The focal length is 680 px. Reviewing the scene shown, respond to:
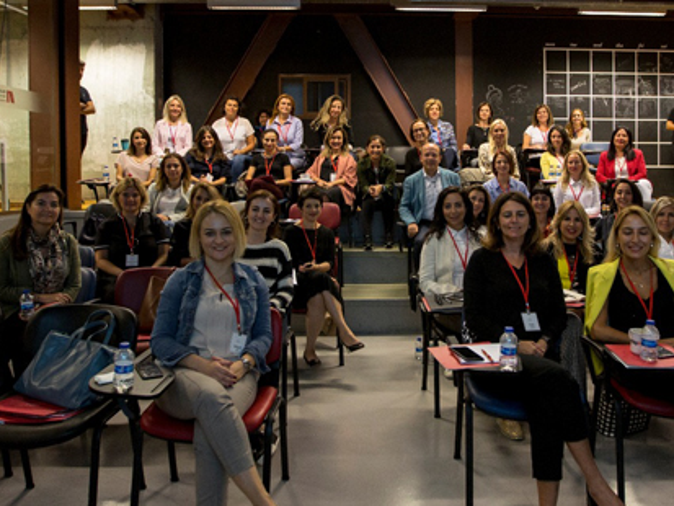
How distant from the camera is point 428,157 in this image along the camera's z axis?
6.10 meters

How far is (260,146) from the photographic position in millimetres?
9349

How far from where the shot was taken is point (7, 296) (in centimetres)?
386

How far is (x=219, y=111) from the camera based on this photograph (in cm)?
1108

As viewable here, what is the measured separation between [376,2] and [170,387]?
9.22 meters

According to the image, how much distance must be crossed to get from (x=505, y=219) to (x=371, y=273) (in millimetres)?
3609

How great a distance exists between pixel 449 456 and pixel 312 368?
5.89 ft

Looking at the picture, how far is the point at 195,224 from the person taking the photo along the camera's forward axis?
3.02 metres

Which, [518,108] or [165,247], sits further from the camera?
[518,108]

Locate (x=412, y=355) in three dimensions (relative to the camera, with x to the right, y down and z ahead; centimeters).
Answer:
(57, 77, 516)

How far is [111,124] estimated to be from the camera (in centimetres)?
1104

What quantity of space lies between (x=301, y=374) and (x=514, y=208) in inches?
85.5

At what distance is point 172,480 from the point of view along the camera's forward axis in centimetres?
310

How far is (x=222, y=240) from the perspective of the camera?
297 centimetres

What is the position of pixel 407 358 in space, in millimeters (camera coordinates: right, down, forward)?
(526, 784, 5071)

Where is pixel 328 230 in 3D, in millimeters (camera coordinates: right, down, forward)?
(-56, -165, 5167)

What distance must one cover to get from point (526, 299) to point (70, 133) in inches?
258

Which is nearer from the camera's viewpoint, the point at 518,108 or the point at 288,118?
the point at 288,118

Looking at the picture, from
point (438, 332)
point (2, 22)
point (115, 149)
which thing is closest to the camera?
point (438, 332)

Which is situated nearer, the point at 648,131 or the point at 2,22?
the point at 2,22

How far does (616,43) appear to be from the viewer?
35.8 ft

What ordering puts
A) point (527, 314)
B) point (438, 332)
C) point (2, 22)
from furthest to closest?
point (2, 22)
point (438, 332)
point (527, 314)

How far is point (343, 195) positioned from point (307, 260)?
84.8 inches
